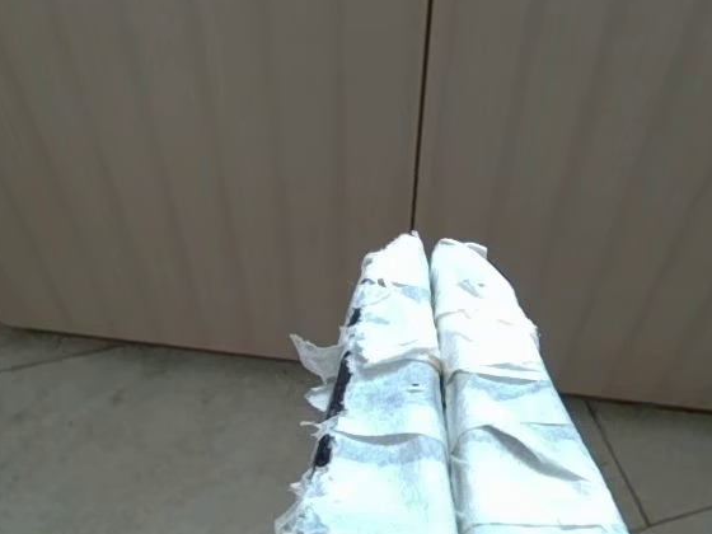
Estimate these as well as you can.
(1) Compare the spot at (261, 230) with the spot at (125, 457): which one is closer to the camera?
Solution: The spot at (261, 230).
(2) is the spot at (703, 51) more distant from the lens than the spot at (57, 101)
Reply YES or NO.
Solution: NO.
(3) What's the range from the camera to the spot at (701, 481)?
Solution: Approx. 79.9 cm.
